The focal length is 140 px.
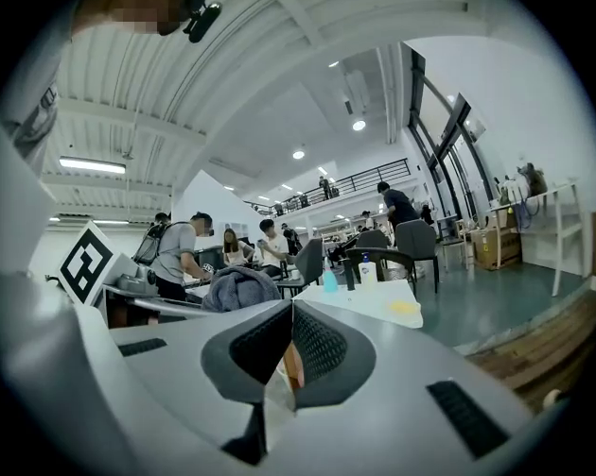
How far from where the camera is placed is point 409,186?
14.932ft

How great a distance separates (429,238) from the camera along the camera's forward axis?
1119 mm

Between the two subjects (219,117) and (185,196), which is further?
(185,196)

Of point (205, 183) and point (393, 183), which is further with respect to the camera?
point (393, 183)

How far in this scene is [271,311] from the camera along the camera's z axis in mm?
92

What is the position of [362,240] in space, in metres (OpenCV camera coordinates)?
(0.883, 0.036, 1.853)

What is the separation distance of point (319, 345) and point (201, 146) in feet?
8.142

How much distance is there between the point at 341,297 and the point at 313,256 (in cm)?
63.4

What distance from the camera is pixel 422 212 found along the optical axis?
12.813ft

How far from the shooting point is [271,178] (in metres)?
6.324

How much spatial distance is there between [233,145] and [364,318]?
602.8 centimetres

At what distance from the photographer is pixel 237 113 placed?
1.240 m

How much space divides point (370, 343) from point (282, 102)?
4.978 m

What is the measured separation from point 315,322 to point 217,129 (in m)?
2.231

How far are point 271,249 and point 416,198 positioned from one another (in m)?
5.961

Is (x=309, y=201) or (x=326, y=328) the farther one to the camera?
(x=309, y=201)

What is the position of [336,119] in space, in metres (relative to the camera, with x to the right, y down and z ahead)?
(1.336, -4.062, 3.943)

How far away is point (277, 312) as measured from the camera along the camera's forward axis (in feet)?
0.299

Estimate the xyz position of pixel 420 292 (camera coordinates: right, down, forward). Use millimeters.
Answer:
(1378, 623, 1277)

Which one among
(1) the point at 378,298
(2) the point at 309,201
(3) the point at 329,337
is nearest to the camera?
(3) the point at 329,337

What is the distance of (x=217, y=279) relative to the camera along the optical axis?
5.40 inches

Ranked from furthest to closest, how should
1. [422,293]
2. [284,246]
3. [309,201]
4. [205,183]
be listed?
1. [309,201]
2. [205,183]
3. [284,246]
4. [422,293]

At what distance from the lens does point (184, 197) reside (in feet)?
8.672
